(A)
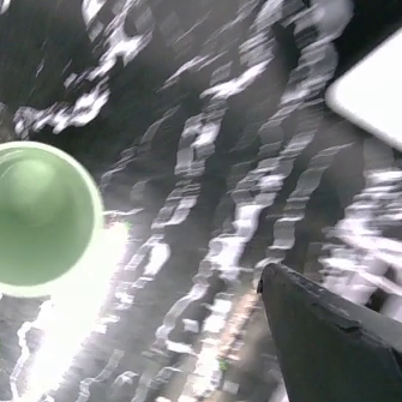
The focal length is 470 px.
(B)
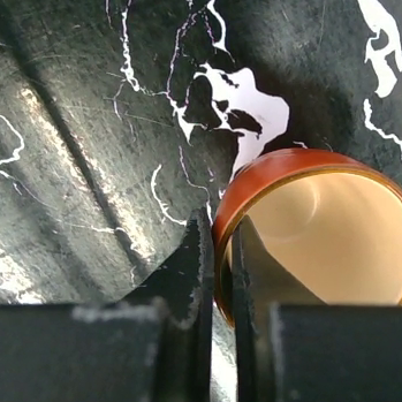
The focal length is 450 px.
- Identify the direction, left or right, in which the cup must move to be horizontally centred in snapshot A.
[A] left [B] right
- [B]
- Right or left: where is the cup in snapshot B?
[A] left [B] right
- [B]
